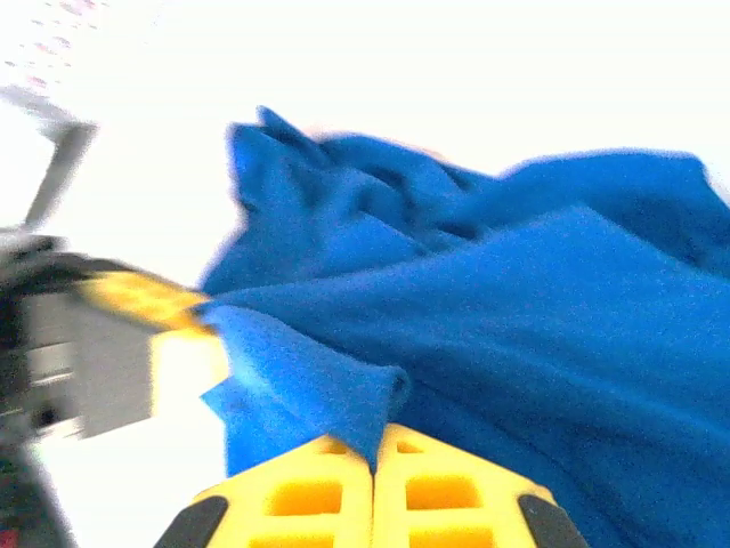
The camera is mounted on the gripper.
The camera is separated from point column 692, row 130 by 21.7 cm.
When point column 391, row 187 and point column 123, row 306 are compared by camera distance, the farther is point column 391, row 187.
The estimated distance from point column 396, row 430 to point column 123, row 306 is 12.8 cm.
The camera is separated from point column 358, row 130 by 33.3 cm.
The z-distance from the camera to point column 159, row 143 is 48.1 cm.
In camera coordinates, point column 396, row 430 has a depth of 8.6 cm.
